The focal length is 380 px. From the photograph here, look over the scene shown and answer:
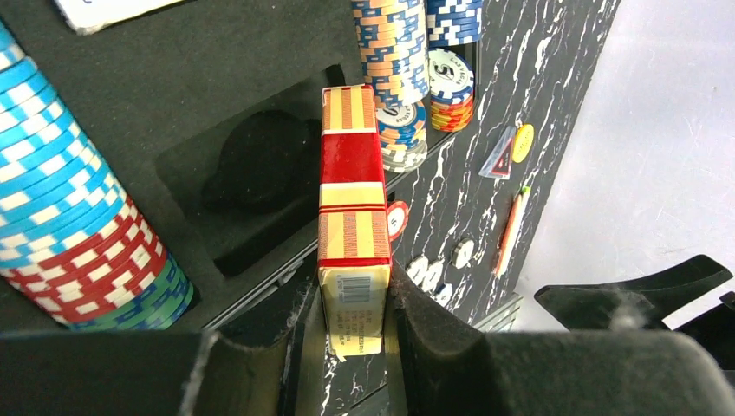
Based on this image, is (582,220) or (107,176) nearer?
(107,176)

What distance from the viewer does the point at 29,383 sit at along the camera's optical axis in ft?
0.100

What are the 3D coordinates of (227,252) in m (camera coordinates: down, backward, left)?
(0.019, -0.173, 0.061)

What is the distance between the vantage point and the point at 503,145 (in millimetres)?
439

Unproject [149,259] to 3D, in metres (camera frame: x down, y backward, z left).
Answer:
(0.016, -0.127, 0.072)

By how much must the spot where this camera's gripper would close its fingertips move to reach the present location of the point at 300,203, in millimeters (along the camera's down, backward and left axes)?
(-22, -48, 29)

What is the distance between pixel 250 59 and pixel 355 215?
7.2cm

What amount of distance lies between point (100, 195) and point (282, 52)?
81 mm

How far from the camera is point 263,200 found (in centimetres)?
18.8

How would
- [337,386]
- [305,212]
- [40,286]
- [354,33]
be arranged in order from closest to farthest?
[40,286]
[354,33]
[305,212]
[337,386]

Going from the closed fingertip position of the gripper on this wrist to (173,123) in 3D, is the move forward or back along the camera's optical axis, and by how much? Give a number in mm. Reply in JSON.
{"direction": "back", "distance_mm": 23}

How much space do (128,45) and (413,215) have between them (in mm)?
285

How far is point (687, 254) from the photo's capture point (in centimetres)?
58.7

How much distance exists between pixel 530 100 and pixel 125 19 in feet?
1.514

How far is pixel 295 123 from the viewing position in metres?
0.183

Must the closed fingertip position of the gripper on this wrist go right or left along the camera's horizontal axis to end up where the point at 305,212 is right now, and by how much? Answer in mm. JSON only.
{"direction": "left", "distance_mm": 27}

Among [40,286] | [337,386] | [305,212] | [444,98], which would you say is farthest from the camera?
[337,386]

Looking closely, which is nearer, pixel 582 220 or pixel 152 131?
pixel 152 131

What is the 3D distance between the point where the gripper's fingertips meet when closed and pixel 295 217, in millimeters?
57

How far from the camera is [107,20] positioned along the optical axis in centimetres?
10.0

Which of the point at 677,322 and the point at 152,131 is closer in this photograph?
the point at 152,131

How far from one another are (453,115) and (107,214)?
0.195 m

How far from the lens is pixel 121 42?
0.108 metres

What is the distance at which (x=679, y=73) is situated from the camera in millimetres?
571

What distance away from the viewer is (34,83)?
93 millimetres

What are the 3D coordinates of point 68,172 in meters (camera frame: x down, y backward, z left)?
(-0.010, -0.100, 0.079)
